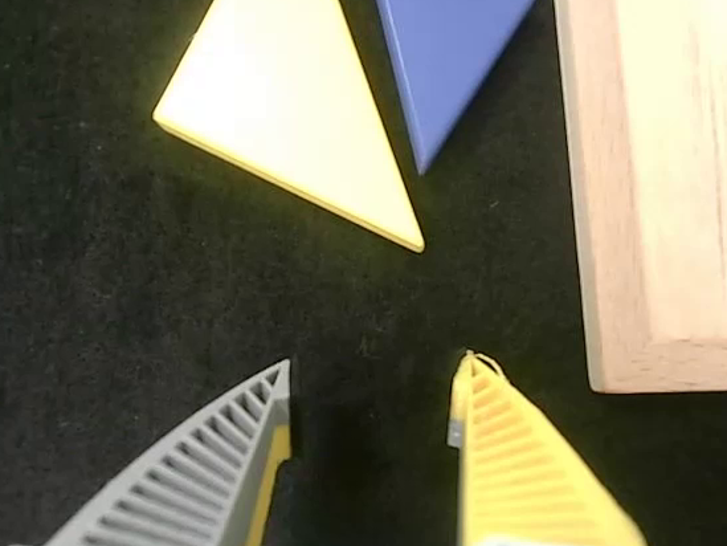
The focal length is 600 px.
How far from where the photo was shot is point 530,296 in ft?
0.438

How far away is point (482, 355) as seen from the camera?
13.2cm

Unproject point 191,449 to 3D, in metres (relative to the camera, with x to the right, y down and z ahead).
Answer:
(-0.028, 0.029, 0.096)

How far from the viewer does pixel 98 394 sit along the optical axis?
133mm

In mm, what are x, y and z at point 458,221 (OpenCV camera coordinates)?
(22, -12, 137)

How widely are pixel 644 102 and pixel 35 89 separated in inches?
5.62

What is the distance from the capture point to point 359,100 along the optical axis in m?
0.135

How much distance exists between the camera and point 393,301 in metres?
0.134

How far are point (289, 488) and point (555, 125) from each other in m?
0.101

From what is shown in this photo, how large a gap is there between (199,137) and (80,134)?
3.2cm

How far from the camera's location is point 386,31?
0.456 ft

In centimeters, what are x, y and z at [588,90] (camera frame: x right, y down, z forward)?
(4.9, -4.0, 13.5)

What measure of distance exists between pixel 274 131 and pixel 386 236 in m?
0.034

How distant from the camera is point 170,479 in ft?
0.291

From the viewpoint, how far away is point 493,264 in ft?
0.443

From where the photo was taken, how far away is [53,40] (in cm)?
14.7

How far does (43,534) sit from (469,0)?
0.151 metres

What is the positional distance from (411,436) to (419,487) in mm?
11
